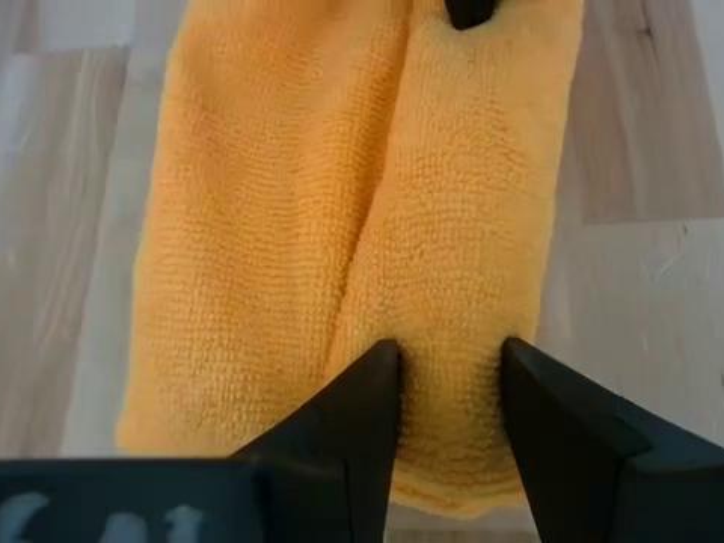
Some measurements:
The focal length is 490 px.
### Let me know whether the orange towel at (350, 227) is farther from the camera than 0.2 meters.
no

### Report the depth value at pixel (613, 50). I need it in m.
0.138 meters

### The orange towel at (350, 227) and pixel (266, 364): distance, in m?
0.038 meters

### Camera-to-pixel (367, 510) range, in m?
0.069 meters

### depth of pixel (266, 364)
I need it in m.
0.115 meters

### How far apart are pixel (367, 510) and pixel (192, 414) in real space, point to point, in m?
0.058 meters

